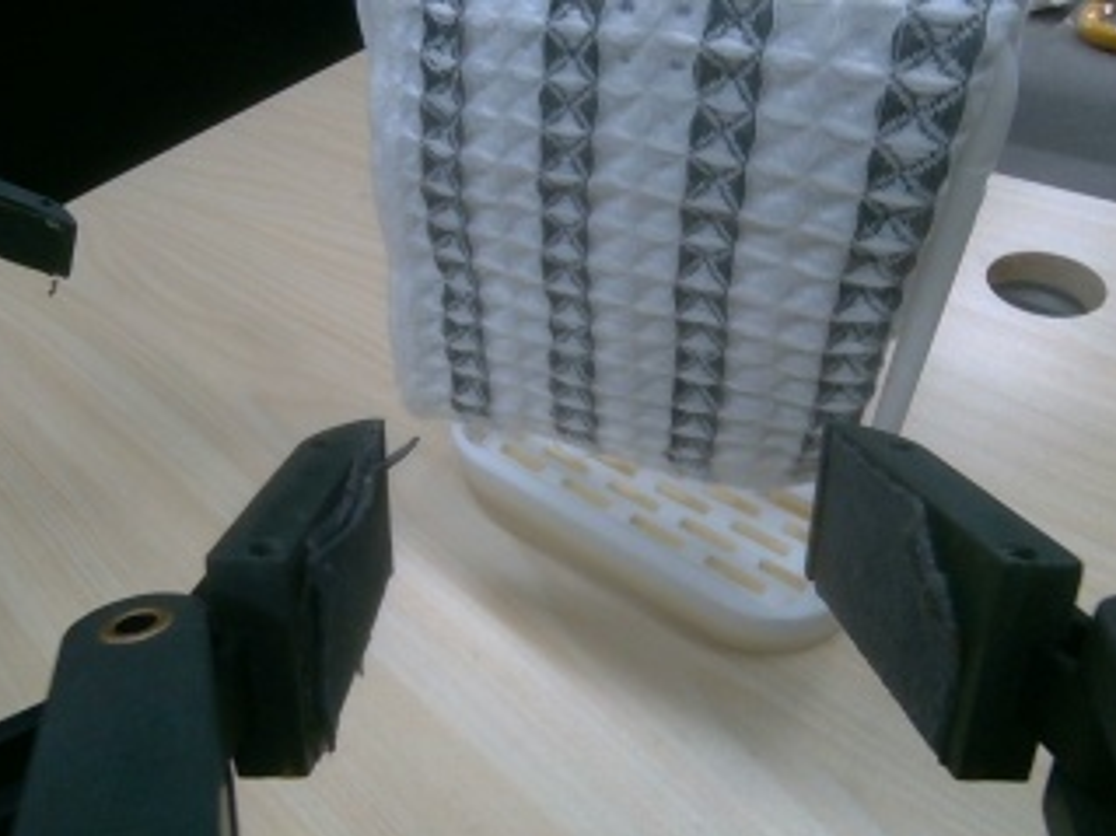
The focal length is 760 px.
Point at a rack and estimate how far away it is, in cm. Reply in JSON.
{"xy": [648, 540], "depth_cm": 26.0}
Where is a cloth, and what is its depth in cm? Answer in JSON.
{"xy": [683, 225], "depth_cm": 18.4}
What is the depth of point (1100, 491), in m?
0.276
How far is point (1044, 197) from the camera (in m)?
0.399
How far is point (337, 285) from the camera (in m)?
0.422
